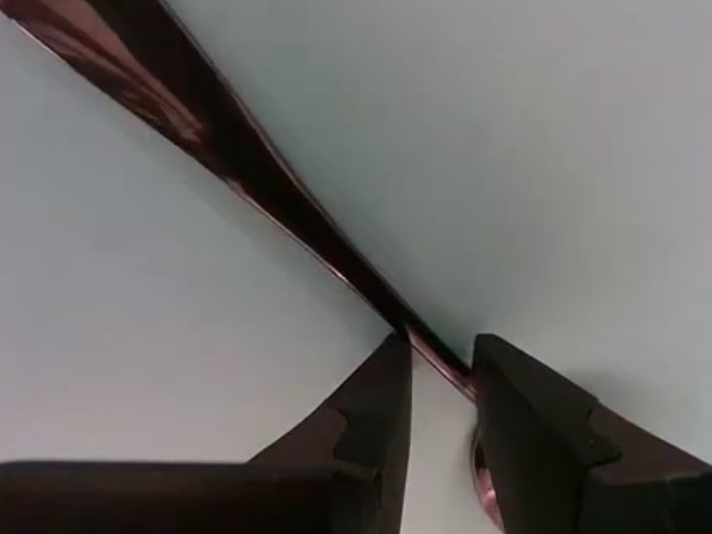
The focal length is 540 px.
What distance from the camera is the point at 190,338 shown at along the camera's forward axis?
9.2 centimetres

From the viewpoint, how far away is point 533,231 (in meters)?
0.092

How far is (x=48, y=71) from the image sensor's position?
0.235 feet

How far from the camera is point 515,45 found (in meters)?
0.077

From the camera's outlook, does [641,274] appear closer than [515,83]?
No

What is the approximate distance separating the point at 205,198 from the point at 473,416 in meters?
0.069

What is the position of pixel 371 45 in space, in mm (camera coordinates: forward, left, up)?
(74, -2, 31)

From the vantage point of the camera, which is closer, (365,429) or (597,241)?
(365,429)

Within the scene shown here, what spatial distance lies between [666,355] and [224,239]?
0.094m

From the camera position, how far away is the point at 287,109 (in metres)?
0.077

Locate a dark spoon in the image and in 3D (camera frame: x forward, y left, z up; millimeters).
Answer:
(188, 109), at (76, 23, 22)

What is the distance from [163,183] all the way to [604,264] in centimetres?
7.8

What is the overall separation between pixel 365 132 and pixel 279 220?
0.063 ft

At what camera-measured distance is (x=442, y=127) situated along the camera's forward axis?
8.1 centimetres

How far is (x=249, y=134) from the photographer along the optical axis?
7.8 centimetres

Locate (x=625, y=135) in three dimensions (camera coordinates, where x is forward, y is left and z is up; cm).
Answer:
(8.6, -4.5, 2.2)

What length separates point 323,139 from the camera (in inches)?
3.14

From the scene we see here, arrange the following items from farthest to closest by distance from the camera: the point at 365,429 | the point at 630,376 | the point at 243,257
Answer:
the point at 630,376
the point at 243,257
the point at 365,429
